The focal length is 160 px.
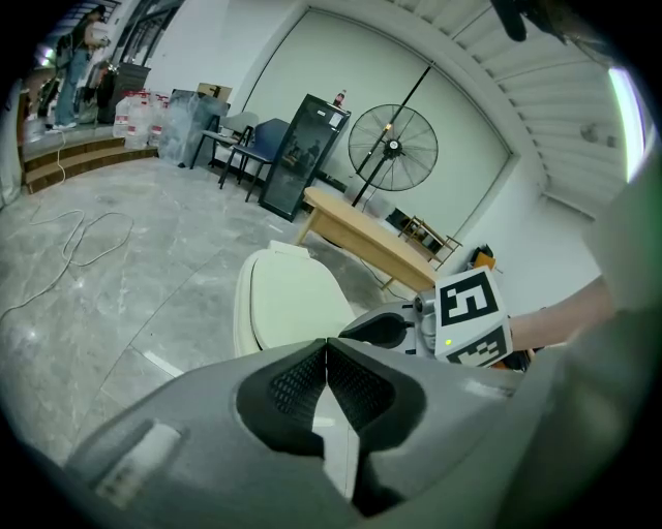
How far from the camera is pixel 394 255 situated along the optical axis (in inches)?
27.26

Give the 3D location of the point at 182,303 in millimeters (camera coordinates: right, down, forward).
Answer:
(-547, 158, 460)

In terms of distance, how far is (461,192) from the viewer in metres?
1.710

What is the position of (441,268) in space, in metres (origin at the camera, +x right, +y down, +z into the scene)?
(1.833, 0.098, 2.167)

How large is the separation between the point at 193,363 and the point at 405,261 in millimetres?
932

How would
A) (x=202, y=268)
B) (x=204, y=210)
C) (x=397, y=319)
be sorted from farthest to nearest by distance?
1. (x=204, y=210)
2. (x=202, y=268)
3. (x=397, y=319)

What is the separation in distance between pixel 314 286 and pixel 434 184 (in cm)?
231.6

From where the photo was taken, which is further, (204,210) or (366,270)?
(366,270)

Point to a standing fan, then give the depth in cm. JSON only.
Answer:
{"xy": [393, 150], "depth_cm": 112.8}

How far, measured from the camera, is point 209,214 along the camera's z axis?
2.991 ft

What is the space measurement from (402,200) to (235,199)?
1.986m

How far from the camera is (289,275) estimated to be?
12.02 inches

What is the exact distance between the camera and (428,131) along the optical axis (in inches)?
36.93

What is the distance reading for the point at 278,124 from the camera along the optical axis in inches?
49.73

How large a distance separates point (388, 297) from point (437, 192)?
5.395 ft

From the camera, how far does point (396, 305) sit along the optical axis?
0.670 feet

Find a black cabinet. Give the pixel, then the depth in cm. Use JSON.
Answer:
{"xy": [304, 154], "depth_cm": 111.5}

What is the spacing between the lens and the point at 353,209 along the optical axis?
1016 millimetres

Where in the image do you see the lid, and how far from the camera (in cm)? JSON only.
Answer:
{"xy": [290, 299], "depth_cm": 26.3}
